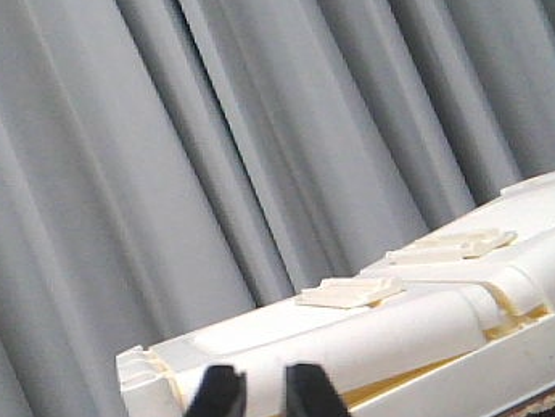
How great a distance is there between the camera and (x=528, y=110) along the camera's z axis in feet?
3.406

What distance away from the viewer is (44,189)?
828 mm

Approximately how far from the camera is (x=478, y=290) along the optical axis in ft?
1.184

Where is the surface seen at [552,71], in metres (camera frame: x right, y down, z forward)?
(0.354, -0.176, 1.032)

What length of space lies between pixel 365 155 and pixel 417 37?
0.593 feet

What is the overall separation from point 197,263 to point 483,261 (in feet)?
1.622

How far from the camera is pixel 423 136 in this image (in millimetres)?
945

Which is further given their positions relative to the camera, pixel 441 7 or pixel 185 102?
pixel 441 7

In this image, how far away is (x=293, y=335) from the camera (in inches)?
14.04

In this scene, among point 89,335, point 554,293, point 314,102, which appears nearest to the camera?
point 554,293

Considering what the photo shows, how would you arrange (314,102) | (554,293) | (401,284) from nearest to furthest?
(554,293)
(401,284)
(314,102)

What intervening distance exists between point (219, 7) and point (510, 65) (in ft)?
1.288

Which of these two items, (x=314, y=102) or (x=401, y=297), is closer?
(x=401, y=297)

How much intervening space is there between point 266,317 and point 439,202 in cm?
52.8

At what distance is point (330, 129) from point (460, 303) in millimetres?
577

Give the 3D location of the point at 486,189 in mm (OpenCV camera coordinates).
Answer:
(255, -24, 974)

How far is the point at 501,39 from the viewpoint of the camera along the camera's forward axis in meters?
1.037

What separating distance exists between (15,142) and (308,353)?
57.5cm

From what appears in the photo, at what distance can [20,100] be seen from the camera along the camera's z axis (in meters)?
0.842

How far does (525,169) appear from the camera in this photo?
1036 millimetres

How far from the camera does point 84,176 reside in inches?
34.21

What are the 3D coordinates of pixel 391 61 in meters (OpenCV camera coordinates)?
(0.136, -0.174, 0.945)

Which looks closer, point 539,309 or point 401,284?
point 539,309
